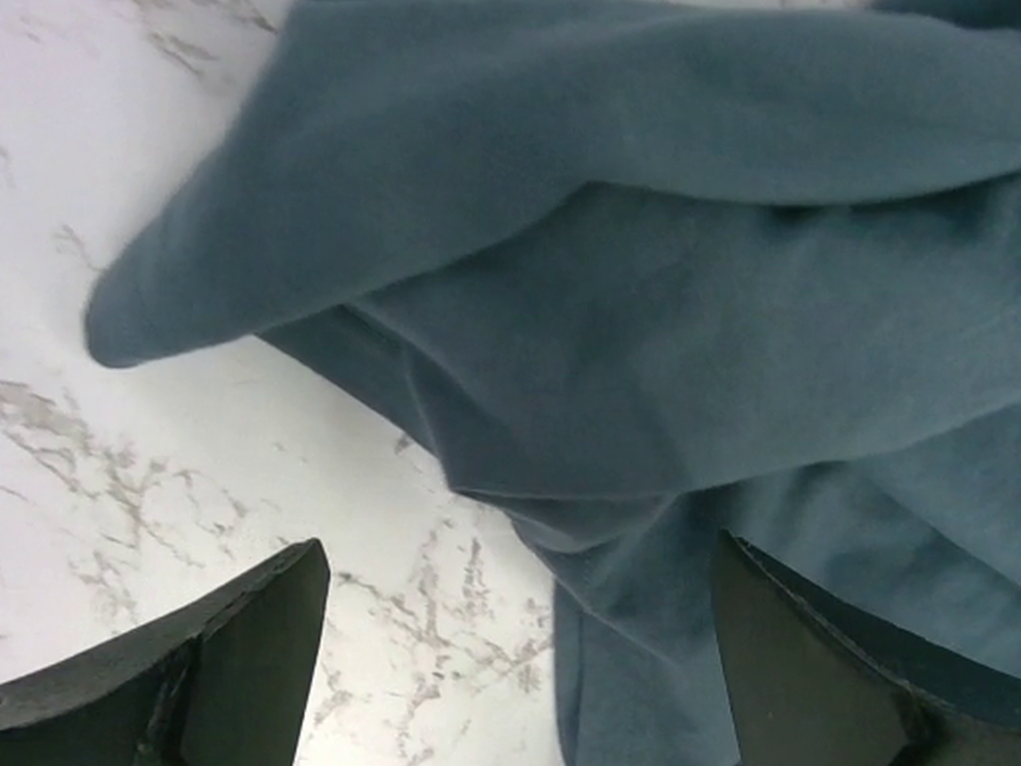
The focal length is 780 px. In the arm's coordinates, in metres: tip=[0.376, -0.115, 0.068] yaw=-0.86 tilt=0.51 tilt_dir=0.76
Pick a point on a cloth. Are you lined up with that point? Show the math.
Cloth: at (787, 279)
Spot straight below the gripper: (516, 530)
Gap right in the image ~ 0.049 m
Gap up in the image ~ 0.051 m
Image right, in the arm's axes = (cos(yaw), sin(yaw)) = (cos(-0.86), sin(-0.86)) = (0.652, -0.758)
Image up, in the arm's axes = (-sin(yaw), cos(yaw)) = (0.758, 0.652)
Move = gap right * image right + gap up * image up = 0.049 * (0.652, -0.758) + 0.051 * (0.758, 0.652) = (0.071, -0.004) m
Goal = tip + move = (0.376, -0.115) + (0.071, -0.004) = (0.447, -0.119) m
Length of the move = sqrt(0.071**2 + (-0.004)**2) = 0.071 m
Lined up (within 0.02 m)? 0.071 >= 0.02, so no
